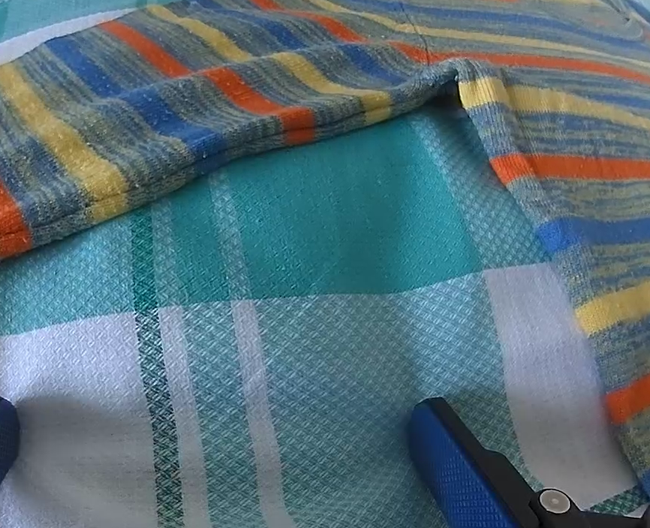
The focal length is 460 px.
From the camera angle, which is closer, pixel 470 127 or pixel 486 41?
pixel 470 127

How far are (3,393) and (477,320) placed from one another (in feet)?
0.38

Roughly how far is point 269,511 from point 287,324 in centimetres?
4.2

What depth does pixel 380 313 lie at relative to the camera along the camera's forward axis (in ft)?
0.36

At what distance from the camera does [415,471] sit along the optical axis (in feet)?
0.30

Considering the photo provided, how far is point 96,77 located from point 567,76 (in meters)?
0.22

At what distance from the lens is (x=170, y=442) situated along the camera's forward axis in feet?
0.28

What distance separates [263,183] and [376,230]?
0.03 metres

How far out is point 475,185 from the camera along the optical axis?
142mm

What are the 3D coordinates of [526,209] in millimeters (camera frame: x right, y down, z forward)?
(66, -17, 139)

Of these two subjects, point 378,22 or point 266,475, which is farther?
point 378,22

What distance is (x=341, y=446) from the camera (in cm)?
9.0

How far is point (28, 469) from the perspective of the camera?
0.07 metres

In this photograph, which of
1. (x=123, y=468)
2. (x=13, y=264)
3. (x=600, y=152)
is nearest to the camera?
(x=123, y=468)

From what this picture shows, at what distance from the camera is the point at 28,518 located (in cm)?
6.9

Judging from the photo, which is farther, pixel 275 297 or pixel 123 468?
pixel 275 297

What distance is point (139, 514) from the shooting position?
0.07m

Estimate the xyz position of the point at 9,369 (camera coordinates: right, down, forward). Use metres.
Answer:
(-0.071, 0.025, 0.086)

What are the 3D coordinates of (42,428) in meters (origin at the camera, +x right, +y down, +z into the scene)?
(-0.058, 0.036, 0.080)

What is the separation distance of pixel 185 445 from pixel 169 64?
0.460ft

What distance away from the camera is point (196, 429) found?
0.09m

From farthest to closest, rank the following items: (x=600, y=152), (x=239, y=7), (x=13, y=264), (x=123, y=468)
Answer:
(x=239, y=7) → (x=600, y=152) → (x=13, y=264) → (x=123, y=468)

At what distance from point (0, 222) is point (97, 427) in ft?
0.21
